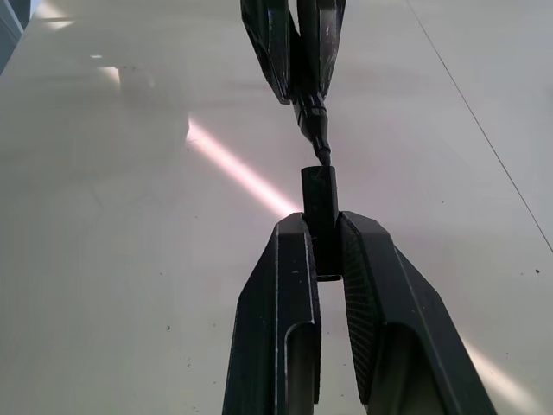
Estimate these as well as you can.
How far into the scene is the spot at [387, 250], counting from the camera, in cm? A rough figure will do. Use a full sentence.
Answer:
The spot at [387, 250] appears at a camera distance of 7 centimeters.
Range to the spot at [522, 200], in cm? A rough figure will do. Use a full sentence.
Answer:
The spot at [522, 200] sits 27 centimeters from the camera.
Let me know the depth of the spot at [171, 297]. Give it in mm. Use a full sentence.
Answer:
The spot at [171, 297] lies at roughly 183 millimeters from the camera.
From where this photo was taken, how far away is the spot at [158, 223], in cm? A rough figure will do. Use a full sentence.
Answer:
The spot at [158, 223] appears at a camera distance of 21 centimeters.
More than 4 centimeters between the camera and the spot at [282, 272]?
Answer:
yes
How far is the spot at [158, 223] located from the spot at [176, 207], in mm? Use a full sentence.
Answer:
A string stretched from the spot at [158, 223] to the spot at [176, 207] would measure 15 millimeters.
